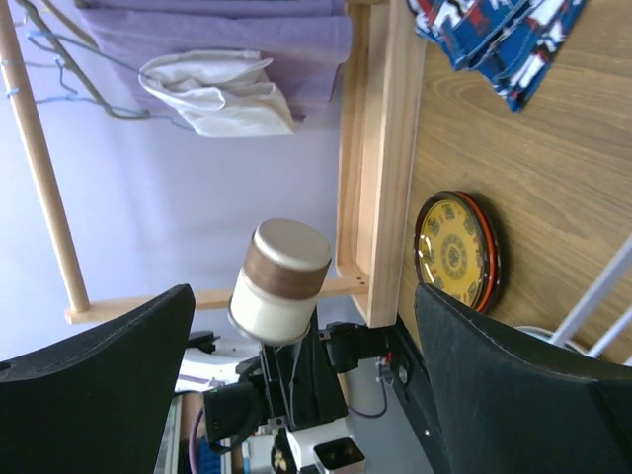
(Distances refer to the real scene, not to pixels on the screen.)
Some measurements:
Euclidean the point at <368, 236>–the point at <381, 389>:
32.3 centimeters
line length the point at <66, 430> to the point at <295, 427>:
32.3 centimeters
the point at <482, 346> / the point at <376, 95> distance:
69.0 centimeters
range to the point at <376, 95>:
71.0 centimeters
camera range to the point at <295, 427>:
36.4 centimeters
